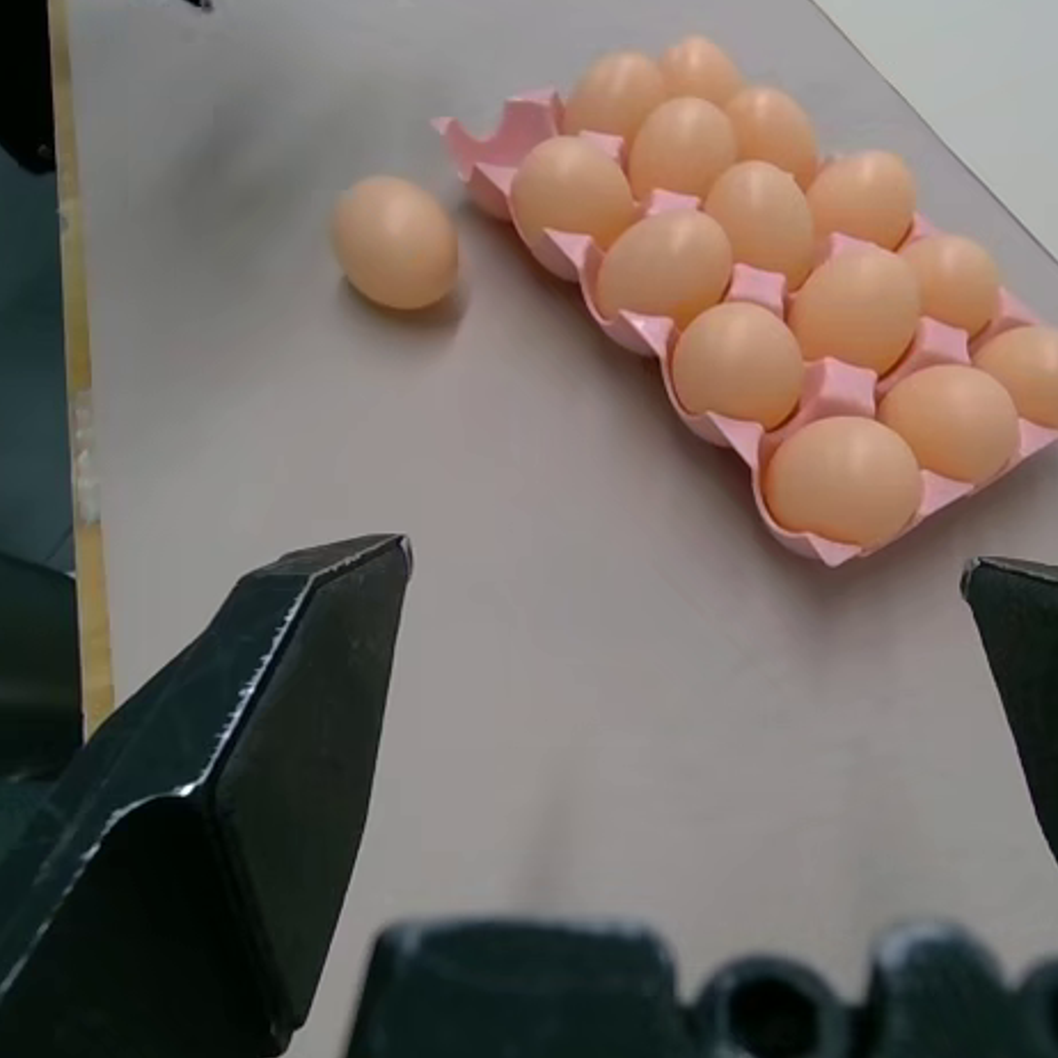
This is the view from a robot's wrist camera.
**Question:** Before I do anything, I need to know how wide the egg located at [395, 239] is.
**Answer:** Maybe 41 mm.

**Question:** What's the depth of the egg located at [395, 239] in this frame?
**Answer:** Close to 287 mm.

